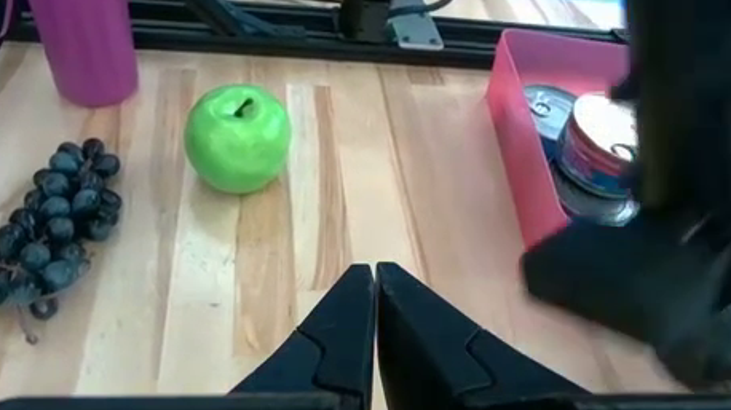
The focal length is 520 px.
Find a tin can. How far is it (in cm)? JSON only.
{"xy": [597, 152], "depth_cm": 39.8}
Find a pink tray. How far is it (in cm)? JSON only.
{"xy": [576, 64], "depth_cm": 54.4}
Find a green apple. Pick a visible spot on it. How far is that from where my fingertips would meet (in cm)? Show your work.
Where the fingertips would meet: pixel (384, 291), depth: about 10.9 cm
Green apple: pixel (238, 122), depth: about 37.3 cm
Forward = object depth - fingertip depth = 37.3 - 10.9 = 26.4 cm
Right of the fingertips: about -7.9 cm
Down from the fingertips: about -7.6 cm
Total distance = sqrt(forward^2 + right^2 + down^2) = sqrt(26.4^2 + (-7.9)^2 + (-7.6)^2) = 28.6 cm
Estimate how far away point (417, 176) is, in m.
0.458
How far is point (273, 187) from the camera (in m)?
0.426
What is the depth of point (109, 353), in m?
0.319
